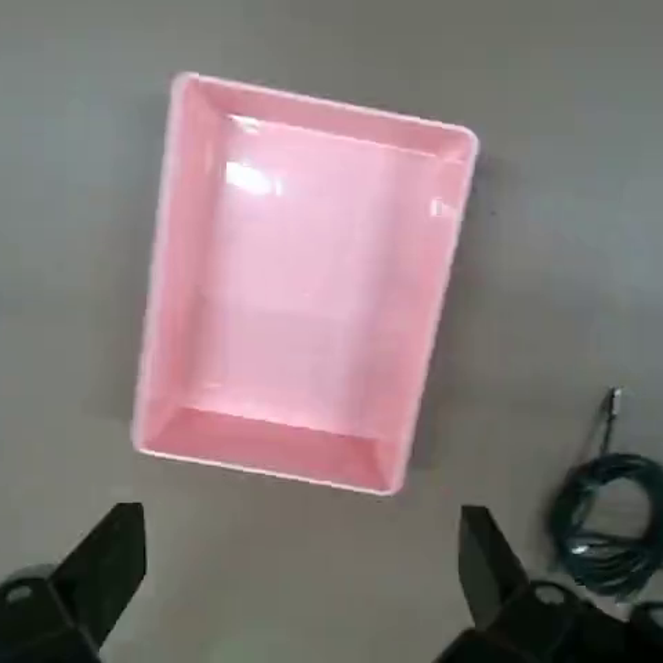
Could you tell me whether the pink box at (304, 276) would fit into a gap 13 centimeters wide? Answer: No.
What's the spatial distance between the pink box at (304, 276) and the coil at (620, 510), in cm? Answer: 42.9 centimeters.
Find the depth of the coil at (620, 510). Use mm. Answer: 585 millimeters.
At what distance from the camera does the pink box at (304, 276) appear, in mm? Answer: 531 millimeters.
